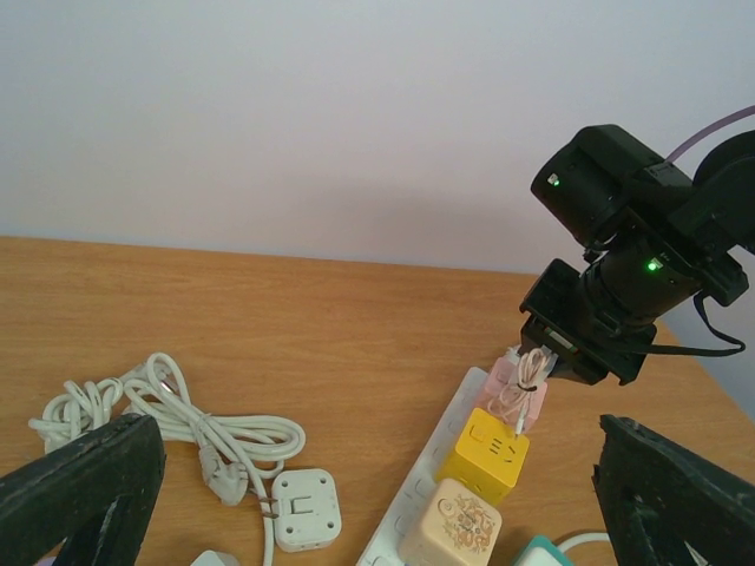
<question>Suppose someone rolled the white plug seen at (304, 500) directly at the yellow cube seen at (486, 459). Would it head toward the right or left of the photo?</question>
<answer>right</answer>
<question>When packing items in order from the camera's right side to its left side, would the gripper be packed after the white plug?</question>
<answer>no</answer>
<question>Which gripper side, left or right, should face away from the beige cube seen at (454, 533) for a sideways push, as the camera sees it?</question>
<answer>left</answer>
